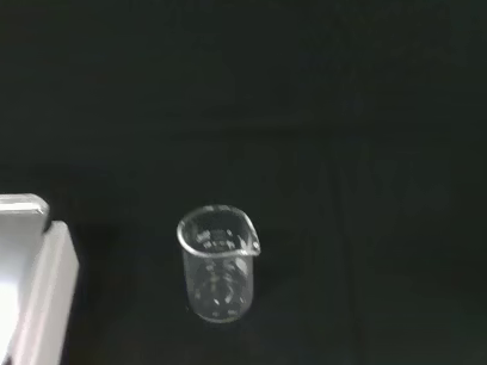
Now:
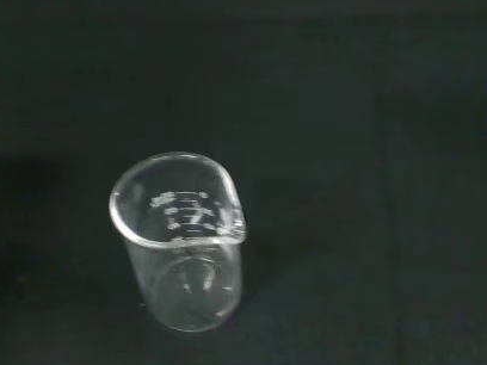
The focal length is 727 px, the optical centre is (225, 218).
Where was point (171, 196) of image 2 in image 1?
[208, 234]
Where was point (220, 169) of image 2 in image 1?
[243, 214]
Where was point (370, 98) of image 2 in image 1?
[326, 179]
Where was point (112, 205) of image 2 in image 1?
[179, 233]
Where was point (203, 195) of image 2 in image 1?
[229, 232]
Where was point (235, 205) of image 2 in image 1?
[254, 232]
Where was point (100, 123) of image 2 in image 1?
[146, 198]
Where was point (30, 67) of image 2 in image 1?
[92, 163]
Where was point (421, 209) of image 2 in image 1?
[363, 245]
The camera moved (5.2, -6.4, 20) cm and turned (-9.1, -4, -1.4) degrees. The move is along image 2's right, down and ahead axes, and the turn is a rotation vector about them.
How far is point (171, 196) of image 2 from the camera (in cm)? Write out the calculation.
Match in image 1: (208, 234)
Lens distortion: small
Corrected for the turn = (208, 234) rotated by (9.1, 4, 1.4) degrees = (260, 118)
Disparity in x = 260 - 171 = 89 px
Pixels from centre = 260 - 225 = 35 px
Depth = (focal length · move right - pixels from centre · move ahead) / disparity = (727 · 5.2 - 35 · 20) / 89 = (3780.4 - 700) / 89 = 3080.4 / 89 = 34.6 cm
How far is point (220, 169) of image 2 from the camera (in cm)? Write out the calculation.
Match in image 1: (243, 214)
Lens distortion: small
Corrected for the turn = (243, 214) rotated by (9.1, 4, 1.4) degrees = (296, 98)
Disparity in x = 296 - 220 = 76 px
Pixels from centre = 296 - 225 = 71 px
Depth = (focal length · move right - pixels from centre · move ahead) / disparity = (727 · 5.2 - 71 · 20) / 76 = (3780.4 - 1420) / 76 = 2360.4 / 76 = 31.1 cm
